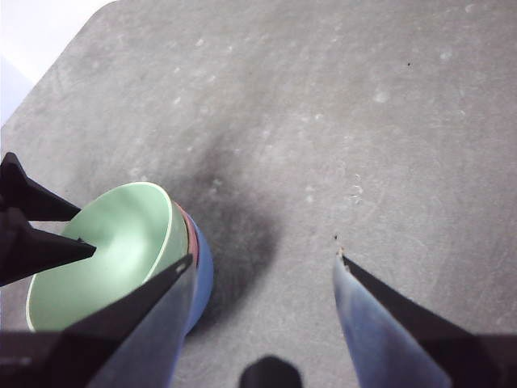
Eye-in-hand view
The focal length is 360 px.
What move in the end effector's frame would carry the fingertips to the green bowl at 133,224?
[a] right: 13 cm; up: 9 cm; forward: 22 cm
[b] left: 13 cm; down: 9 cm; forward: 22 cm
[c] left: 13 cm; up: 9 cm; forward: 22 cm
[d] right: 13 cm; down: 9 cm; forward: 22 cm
b
